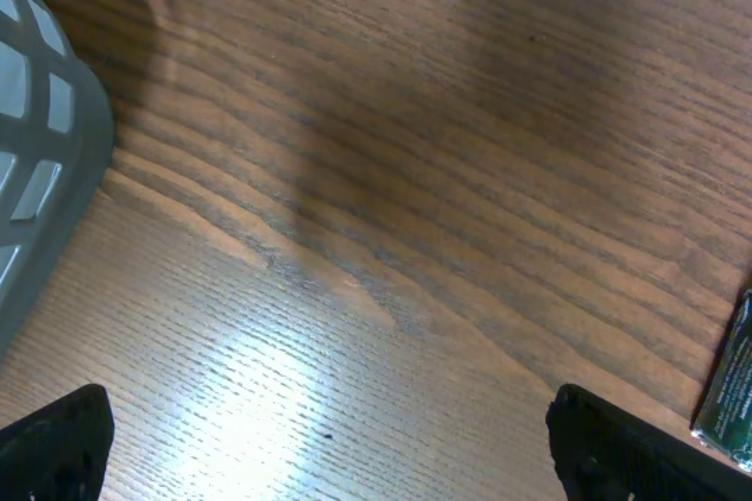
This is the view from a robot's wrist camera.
The distance separating the green pack from the fingertips is 17.6 centimetres.
